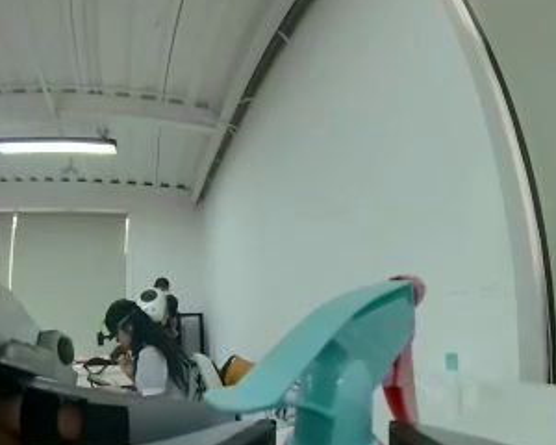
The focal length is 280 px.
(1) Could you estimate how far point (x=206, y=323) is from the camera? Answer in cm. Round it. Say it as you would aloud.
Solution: Three hundred thirty-seven centimetres.
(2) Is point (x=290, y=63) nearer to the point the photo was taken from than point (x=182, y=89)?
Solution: Yes.
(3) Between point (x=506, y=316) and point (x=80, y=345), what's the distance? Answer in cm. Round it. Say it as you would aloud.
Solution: Four hundred forty-six centimetres.
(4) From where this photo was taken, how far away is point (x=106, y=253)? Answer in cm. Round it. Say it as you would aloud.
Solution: Three hundred seventy-four centimetres.
